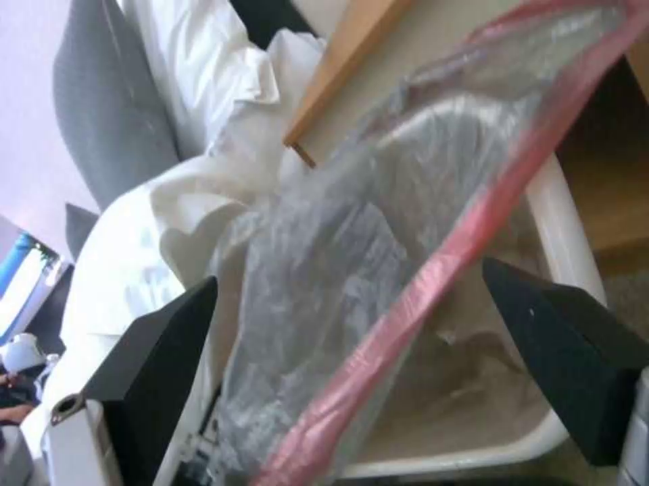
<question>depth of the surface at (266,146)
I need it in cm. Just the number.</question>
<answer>61.2</answer>
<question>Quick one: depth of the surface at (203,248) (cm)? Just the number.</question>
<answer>34.2</answer>
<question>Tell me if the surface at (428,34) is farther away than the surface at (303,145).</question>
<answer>no</answer>
